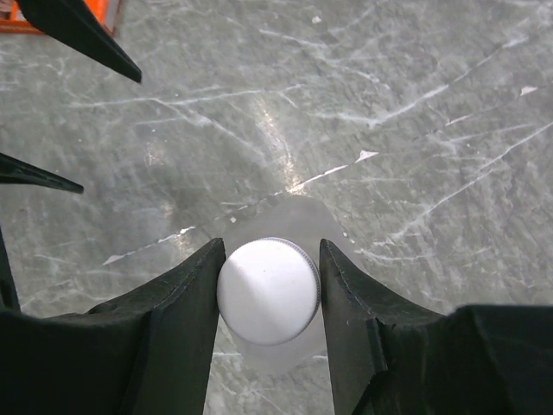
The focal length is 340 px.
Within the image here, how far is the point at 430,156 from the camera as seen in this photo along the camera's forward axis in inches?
14.61

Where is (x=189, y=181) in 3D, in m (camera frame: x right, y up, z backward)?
(-0.105, 0.027, -0.382)

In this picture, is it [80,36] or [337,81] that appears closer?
[80,36]

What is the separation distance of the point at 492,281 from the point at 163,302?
365mm

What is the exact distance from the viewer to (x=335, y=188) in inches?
14.62

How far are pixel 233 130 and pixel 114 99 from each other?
15.2 cm

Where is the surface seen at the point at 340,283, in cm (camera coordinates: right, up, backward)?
(1.6, -2.2, -9.5)

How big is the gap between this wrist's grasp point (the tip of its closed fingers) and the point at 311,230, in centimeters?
21.9

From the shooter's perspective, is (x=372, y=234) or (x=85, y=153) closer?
(x=372, y=234)

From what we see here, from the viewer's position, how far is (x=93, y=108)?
0.404 meters

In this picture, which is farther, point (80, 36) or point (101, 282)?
point (101, 282)

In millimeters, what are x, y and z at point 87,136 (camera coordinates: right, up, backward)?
(-231, 82, -399)

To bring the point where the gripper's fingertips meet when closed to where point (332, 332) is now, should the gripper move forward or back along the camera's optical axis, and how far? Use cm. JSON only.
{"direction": "back", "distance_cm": 4.4}

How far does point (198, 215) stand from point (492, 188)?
0.320 m

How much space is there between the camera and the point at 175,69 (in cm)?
40.6

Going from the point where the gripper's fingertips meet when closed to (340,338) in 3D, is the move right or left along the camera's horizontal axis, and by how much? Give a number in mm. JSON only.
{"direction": "right", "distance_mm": 21}

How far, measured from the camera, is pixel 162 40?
0.413 m

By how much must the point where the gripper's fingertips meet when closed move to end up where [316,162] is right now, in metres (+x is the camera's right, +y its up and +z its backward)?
(0.043, 0.066, -0.228)

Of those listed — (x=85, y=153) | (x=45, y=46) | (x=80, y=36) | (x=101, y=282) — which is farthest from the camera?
(x=45, y=46)

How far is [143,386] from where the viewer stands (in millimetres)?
67

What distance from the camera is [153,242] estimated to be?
37.3 cm

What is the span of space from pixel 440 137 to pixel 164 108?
317 mm

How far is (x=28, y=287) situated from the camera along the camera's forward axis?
374mm

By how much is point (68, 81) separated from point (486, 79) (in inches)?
19.48

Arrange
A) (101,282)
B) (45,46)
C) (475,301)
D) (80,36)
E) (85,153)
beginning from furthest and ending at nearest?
(45,46)
(85,153)
(101,282)
(475,301)
(80,36)

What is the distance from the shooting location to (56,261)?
377 mm
